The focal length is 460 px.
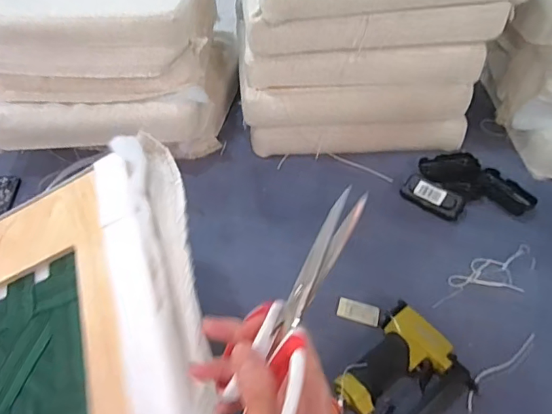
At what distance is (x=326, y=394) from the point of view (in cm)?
32.0

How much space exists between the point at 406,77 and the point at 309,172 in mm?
259

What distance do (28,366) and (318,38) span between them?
2.257ft

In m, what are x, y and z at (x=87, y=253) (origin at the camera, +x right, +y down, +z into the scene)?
(-0.241, 0.059, 0.555)

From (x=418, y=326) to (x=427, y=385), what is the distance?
0.080 meters

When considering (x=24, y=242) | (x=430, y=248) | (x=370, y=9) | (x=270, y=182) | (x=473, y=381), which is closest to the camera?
(x=24, y=242)

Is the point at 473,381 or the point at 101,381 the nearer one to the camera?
the point at 101,381

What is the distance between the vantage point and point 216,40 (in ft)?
3.882

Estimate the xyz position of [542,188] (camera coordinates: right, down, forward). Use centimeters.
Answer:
(51.3, -3.9, 99.4)

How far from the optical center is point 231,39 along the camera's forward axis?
1.220m

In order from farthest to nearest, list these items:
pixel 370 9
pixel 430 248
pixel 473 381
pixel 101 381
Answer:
pixel 430 248 → pixel 370 9 → pixel 473 381 → pixel 101 381

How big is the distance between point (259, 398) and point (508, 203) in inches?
30.94

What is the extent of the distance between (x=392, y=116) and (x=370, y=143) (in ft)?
0.233

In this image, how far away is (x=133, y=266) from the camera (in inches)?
20.16

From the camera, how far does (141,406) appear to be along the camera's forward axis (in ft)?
1.484

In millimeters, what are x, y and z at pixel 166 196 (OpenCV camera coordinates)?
(-137, -13, 552)

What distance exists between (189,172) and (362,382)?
51.4 cm

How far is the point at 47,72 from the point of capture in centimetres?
85.5

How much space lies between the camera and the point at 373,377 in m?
0.680

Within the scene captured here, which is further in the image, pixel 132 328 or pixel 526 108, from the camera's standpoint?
pixel 526 108

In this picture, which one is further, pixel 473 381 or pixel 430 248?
pixel 430 248

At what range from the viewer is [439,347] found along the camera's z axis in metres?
0.695

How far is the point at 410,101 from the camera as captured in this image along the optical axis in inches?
37.30
